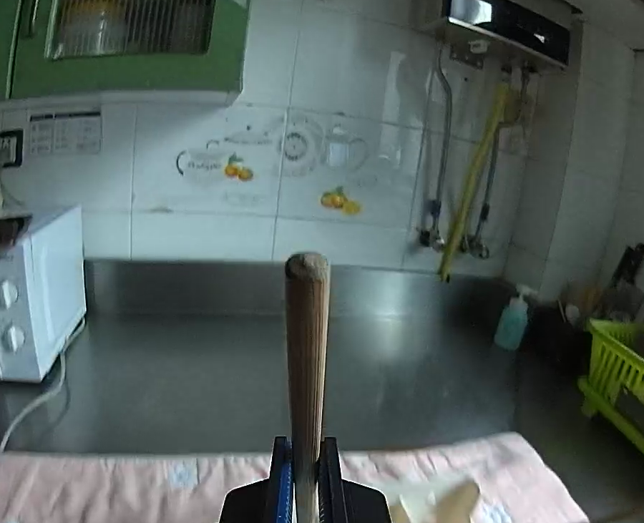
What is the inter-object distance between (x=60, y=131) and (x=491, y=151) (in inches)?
40.40

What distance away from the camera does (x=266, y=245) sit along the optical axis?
3.377 ft

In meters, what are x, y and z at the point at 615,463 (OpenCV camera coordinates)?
(0.534, 0.332, 0.600)

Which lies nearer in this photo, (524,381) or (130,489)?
(130,489)

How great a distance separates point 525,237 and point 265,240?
2.252 ft

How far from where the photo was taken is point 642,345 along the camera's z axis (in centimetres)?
71.2

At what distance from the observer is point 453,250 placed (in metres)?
1.127

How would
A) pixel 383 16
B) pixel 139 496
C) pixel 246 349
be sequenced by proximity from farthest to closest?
pixel 383 16, pixel 246 349, pixel 139 496

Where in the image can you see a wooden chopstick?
(306, 363)

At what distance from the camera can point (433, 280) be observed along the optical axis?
1.139 meters

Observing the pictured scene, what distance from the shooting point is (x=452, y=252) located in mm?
1129

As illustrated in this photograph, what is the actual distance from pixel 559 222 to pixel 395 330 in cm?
51.1

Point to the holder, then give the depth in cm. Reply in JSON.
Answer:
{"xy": [441, 510], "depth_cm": 33.8}

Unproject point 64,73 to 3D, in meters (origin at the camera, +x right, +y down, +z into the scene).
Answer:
(-0.374, -0.300, 0.538)

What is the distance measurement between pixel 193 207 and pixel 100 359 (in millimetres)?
398

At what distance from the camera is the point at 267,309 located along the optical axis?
3.441ft

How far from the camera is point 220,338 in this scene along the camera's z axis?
88.1 centimetres

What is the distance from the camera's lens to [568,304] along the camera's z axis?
1040 millimetres

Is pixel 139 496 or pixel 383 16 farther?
pixel 383 16
